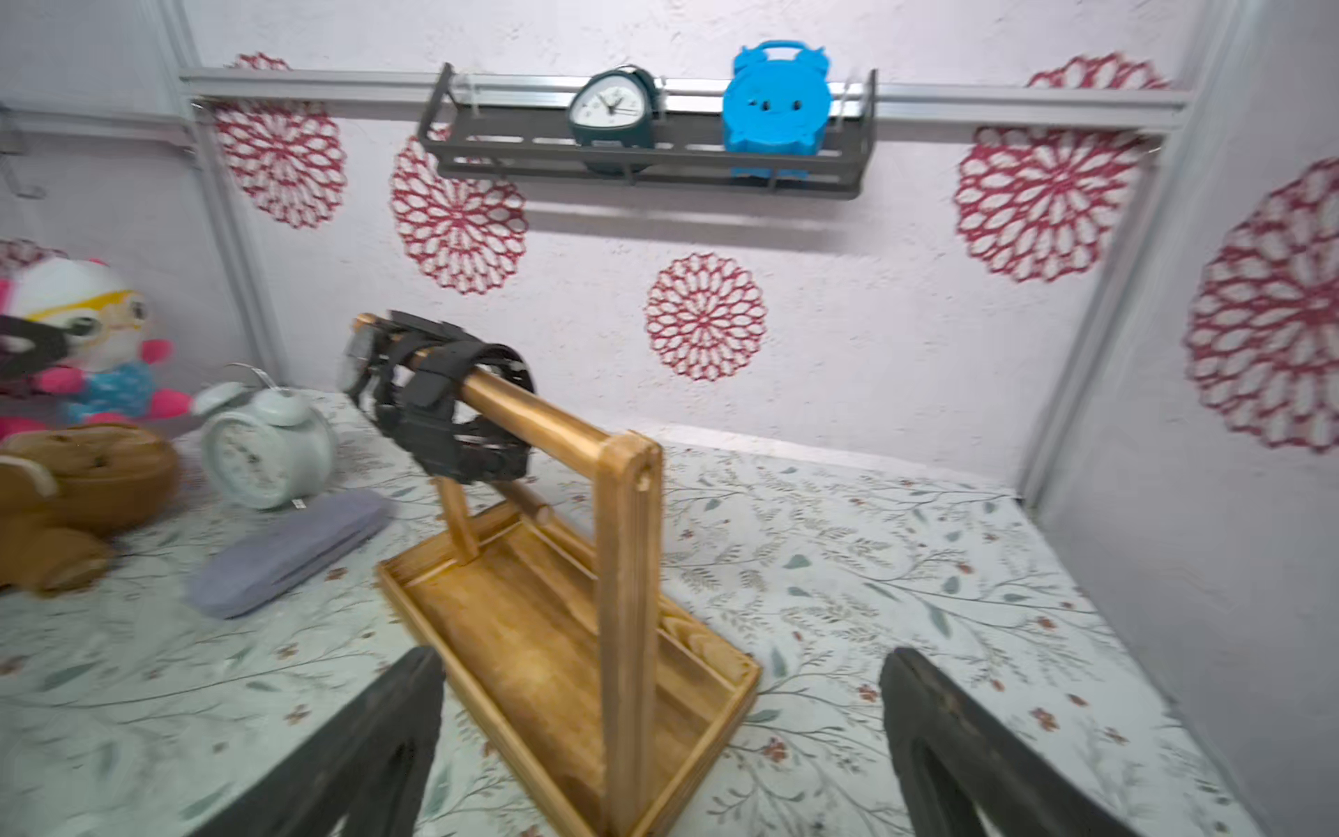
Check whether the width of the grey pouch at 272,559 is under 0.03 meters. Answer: no
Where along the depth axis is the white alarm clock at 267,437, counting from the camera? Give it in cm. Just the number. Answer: 47.5
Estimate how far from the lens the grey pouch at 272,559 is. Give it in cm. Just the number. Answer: 40.5
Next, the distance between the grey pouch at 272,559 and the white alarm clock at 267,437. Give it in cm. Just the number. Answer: 13.4
